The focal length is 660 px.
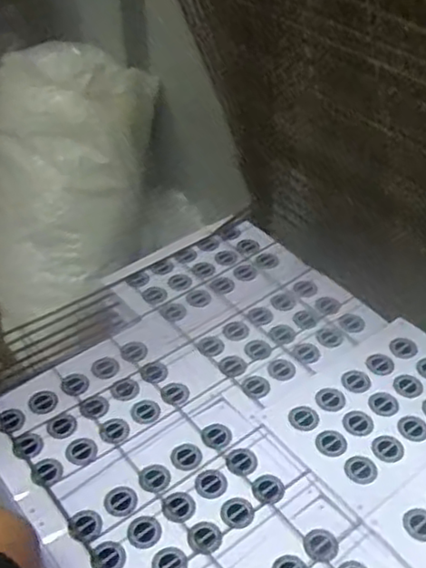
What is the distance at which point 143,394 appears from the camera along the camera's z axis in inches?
41.13

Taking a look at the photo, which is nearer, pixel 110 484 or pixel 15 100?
pixel 110 484

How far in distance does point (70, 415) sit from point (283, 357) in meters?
0.353

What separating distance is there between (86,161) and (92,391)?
24.68 inches

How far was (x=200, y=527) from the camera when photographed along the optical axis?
0.883 metres

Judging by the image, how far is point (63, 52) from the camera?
149.0 cm

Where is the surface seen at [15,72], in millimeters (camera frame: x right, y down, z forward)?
(-443, -475, 1502)

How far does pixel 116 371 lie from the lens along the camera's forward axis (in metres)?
1.072

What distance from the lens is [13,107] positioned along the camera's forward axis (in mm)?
1510

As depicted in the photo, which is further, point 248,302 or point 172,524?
point 248,302

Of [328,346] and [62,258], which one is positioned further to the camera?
[62,258]

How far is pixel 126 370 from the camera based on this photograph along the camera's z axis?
3.524 feet

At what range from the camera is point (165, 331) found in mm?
1153

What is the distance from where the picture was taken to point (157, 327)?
1160 mm

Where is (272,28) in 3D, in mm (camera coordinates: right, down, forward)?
(83, -355, 925)

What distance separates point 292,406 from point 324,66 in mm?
502

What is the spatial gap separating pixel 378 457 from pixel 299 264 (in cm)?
45.3

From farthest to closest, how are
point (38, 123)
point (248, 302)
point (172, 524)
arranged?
point (38, 123) → point (248, 302) → point (172, 524)

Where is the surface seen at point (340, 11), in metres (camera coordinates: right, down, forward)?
(0.160, -0.343, 0.836)

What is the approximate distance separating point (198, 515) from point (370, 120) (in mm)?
609

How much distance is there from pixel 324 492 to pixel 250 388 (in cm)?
20.8

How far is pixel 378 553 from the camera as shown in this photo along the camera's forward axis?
84.4 centimetres

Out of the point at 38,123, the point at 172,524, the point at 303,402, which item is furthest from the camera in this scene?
the point at 38,123
